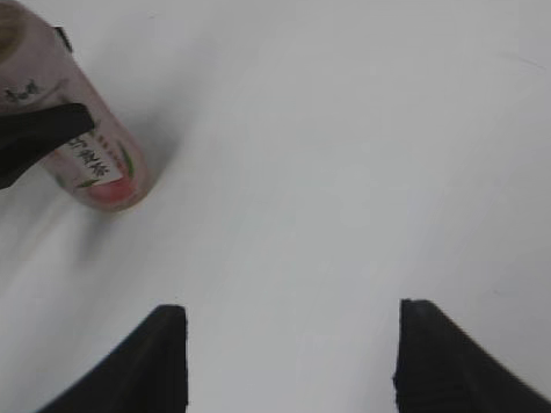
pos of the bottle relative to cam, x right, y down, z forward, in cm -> (-14.9, -8.3, 28.9)
